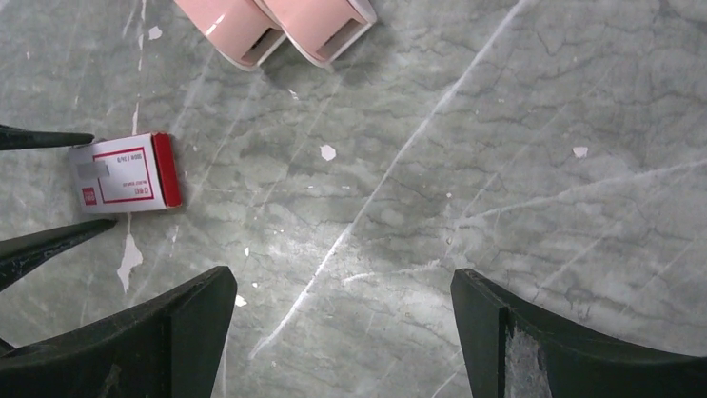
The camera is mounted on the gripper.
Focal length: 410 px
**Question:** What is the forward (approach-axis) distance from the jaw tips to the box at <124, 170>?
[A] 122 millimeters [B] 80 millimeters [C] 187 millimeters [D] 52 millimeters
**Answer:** [B] 80 millimeters

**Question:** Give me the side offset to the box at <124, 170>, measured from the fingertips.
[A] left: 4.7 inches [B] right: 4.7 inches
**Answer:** [A] left: 4.7 inches

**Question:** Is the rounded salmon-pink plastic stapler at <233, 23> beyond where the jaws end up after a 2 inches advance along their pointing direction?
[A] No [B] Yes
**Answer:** [B] Yes

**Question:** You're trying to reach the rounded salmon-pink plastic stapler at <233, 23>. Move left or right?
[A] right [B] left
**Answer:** [B] left

